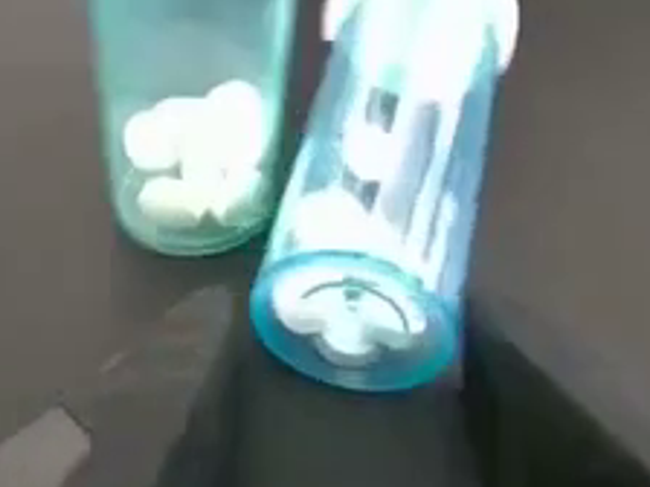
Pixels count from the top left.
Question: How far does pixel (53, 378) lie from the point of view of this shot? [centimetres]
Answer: That's 10.6 centimetres.

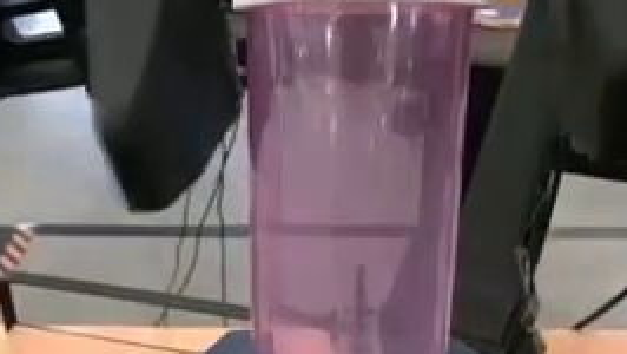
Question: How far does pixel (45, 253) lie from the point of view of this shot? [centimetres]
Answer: That's 226.1 centimetres.

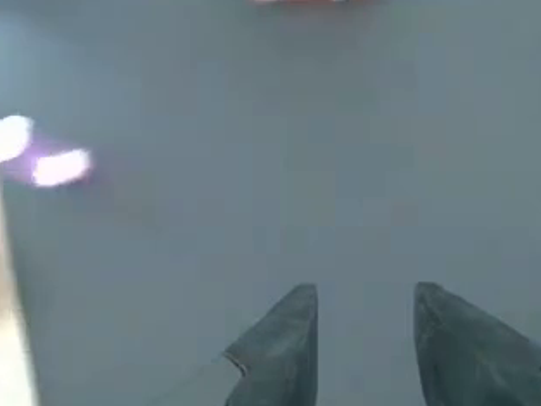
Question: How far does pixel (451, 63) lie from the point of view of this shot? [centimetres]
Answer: That's 28.1 centimetres.

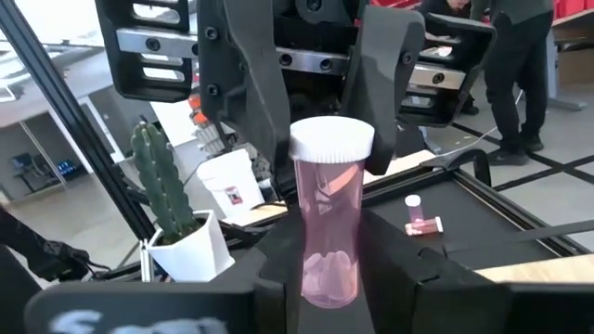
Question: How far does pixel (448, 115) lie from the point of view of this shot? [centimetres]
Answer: That's 17.6 centimetres.

